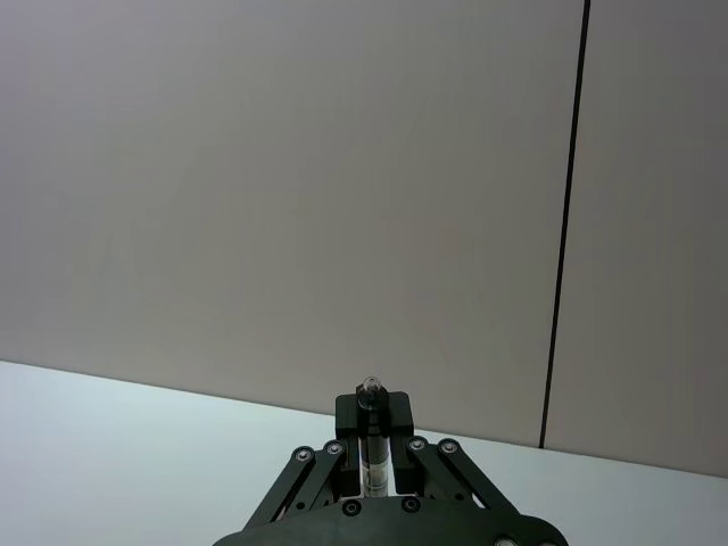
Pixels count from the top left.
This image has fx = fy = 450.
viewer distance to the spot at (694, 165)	33 centimeters.
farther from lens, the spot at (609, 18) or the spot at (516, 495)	The spot at (516, 495).
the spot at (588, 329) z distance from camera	40 centimeters.
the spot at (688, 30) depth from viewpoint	30 centimeters.
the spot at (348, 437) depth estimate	14 centimeters.
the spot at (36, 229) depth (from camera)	56 centimeters.
